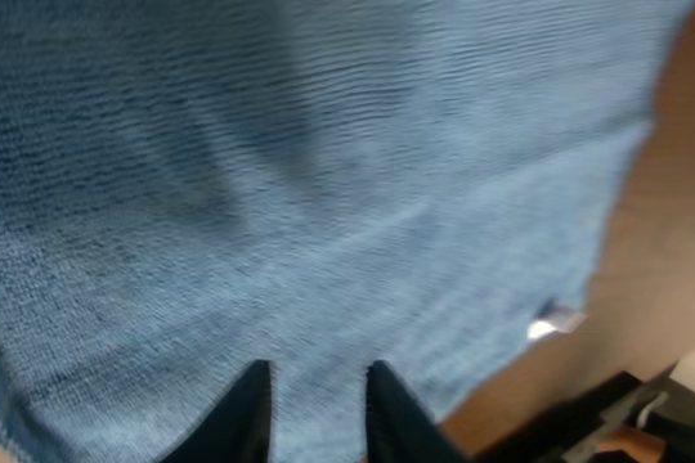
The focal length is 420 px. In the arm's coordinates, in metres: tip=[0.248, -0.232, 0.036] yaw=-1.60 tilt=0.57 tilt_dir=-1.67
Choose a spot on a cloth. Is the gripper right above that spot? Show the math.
Cloth: pixel (227, 181)
Where the gripper would land: (234, 286)
Gap right in the image ≈ 0.001 m
Gap up in the image ≈ 0.035 m
Image right, in the arm's axes = (cos(yaw), sin(yaw)) = (cos(-1.60), sin(-1.60)) = (-0.029, -1.000)
Image up, in the arm's axes = (-sin(yaw), cos(yaw)) = (1.000, -0.029)
Move = gap right · image right + gap up · image up = 0.001 · (-0.029, -1.000) + 0.035 · (1.000, -0.029) = (0.035, -0.002) m
Goal = tip + move = (0.248, -0.232) + (0.035, -0.002) = (0.283, -0.234) m
Distance to move = √(0.035² + (-0.002)²) = 0.035 m
Lined up (within 0.02 m)? 0.035 ≥ 0.02, so no
